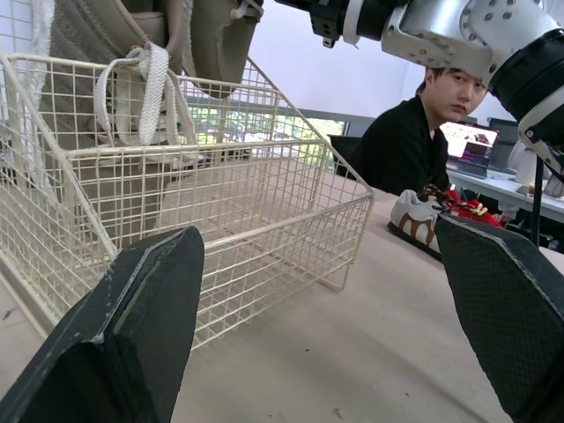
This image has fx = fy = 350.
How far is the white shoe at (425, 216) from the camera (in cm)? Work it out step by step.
Real span ≈ 7.1 cm
Edges: (410, 243), (434, 200)
Apparent span = √((434 − 410)² + (243 − 200)²) = 49 px
Distance = focal length × real span / apparent span = 350 × 7.1 / 49 = 50.7 cm
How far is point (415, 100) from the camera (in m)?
1.07
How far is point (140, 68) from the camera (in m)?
0.21
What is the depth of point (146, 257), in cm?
7.0
